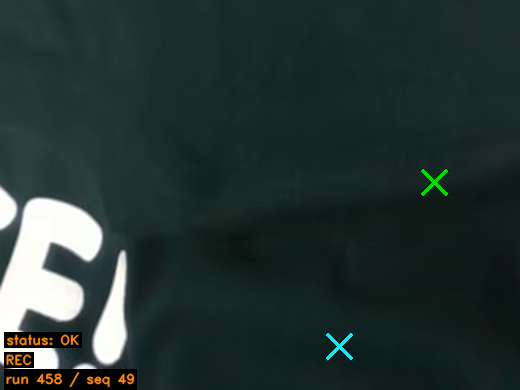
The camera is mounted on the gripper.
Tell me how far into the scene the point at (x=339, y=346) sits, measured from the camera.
0.261 metres

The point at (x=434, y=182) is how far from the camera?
0.254 metres

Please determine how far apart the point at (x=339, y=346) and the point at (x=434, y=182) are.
0.051 metres

